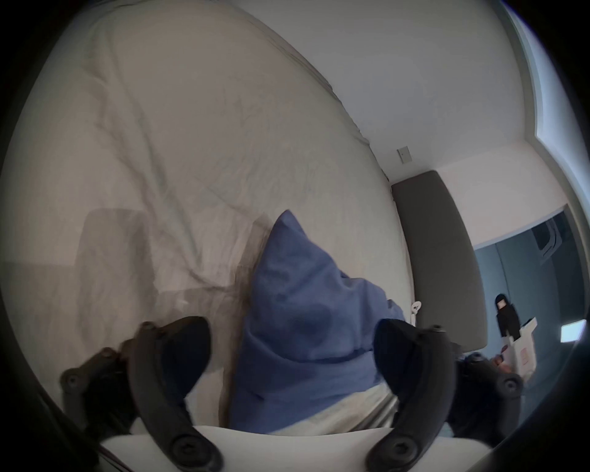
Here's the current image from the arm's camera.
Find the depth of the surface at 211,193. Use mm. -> 114 millimetres.
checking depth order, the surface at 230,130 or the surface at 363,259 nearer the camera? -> The surface at 230,130.
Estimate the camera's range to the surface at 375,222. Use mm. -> 458 millimetres.
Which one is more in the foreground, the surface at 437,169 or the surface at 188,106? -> The surface at 188,106.
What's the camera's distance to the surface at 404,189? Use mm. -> 1366 millimetres.
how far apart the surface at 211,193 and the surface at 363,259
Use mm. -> 275 millimetres.
